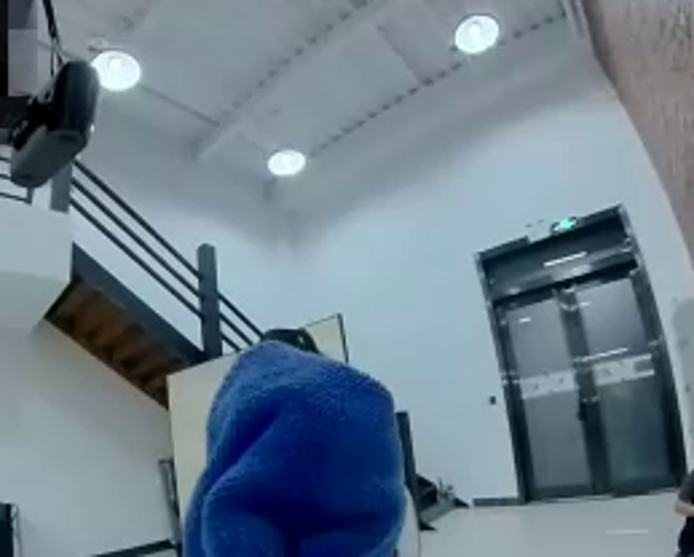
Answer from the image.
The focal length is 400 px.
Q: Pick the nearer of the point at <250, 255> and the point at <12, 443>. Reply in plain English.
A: It looks like the point at <12, 443> is nearer.
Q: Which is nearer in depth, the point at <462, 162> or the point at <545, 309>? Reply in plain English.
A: Closer: the point at <545, 309>
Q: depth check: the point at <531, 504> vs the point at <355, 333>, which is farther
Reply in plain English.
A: That's the point at <355, 333>.
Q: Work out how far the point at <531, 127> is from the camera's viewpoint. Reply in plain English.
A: Roughly 18 feet.
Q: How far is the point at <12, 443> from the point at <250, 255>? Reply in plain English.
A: Roughly 14 feet.
